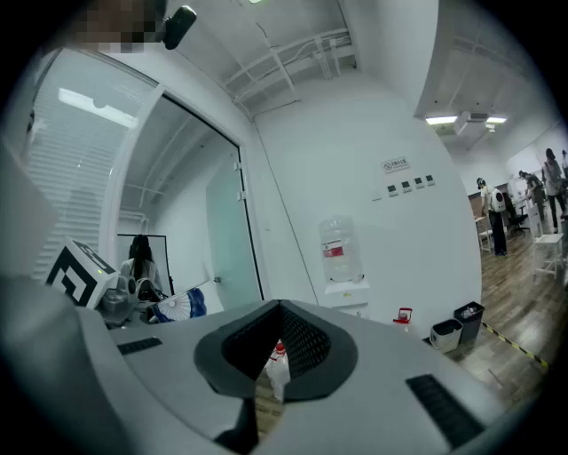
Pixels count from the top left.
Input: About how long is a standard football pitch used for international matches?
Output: It is usually about 100 to 110 metres long.
Input: What's the distance to the spot at pixel (x=165, y=255) from the camera position? Answer in cm. Tell me briefly.
Output: 137.1 cm from the camera.
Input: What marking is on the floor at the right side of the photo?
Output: A yellow and black striped line
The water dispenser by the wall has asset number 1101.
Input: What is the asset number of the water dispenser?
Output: 1101
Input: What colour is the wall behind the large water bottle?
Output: The wall is white.
Input: Is the dispenser at pixel (x=343, y=266) farther from the camera than the spot at pixel (x=248, y=259)?
Output: no
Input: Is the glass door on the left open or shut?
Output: Open
